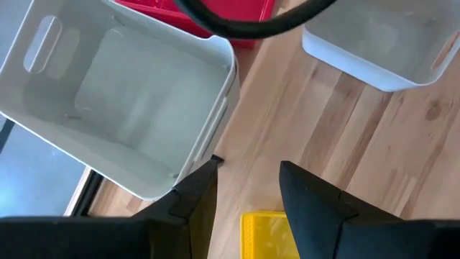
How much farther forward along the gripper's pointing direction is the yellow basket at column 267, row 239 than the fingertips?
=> 213 mm.
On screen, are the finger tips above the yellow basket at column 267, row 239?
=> Yes.
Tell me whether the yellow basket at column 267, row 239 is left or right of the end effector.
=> Easy: right.
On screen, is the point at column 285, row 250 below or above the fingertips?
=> In the 2D image, the point at column 285, row 250 is below the fingertips.
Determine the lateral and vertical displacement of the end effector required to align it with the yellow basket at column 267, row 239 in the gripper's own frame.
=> It's 50 mm right and 254 mm down in the gripper's frame.
